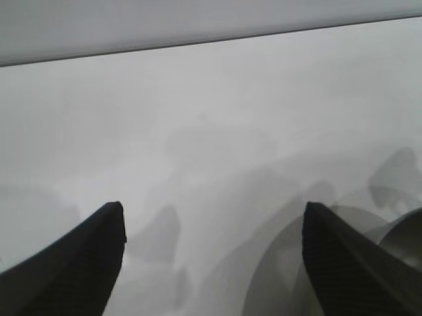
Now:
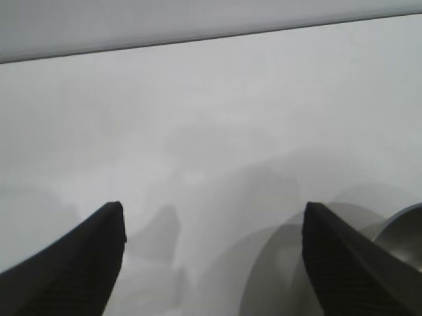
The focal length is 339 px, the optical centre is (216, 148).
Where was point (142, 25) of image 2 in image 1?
[144, 27]
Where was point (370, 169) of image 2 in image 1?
[372, 172]
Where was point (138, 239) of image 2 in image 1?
[139, 240]
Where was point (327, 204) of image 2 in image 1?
[327, 205]
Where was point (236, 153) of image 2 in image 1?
[237, 154]
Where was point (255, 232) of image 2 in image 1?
[257, 234]
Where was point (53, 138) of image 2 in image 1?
[54, 139]
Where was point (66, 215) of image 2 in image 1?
[67, 216]
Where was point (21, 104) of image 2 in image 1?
[23, 105]
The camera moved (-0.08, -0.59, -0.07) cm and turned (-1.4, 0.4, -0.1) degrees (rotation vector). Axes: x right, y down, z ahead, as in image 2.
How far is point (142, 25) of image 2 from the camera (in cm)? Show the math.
In image 1: (144, 27)
Lens distortion: small
Without the rotation = (144, 27) rotated by (1.4, -0.4, 0.1) degrees = (141, 17)
Shift in y = 17 - 25 = -8 px, too small to triangulate
Depth by eye ≈ 28.3 cm
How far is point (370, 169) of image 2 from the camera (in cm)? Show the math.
In image 1: (372, 172)
Lens distortion: small
Without the rotation = (372, 172) rotated by (1.4, -0.4, 0.1) degrees = (369, 164)
Shift in y = 164 - 169 = -5 px, too small to triangulate
Depth by eye ≈ 35.6 cm
